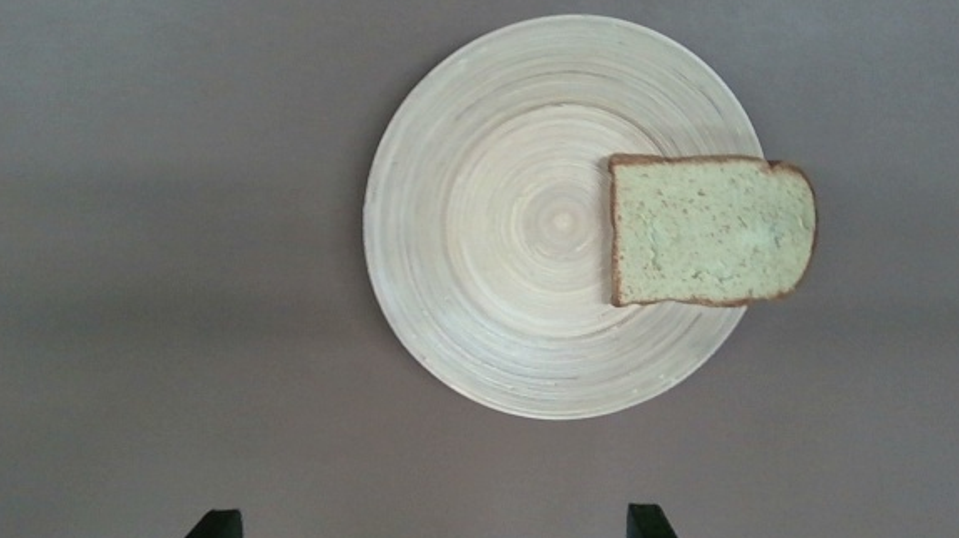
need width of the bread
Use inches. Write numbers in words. five inches
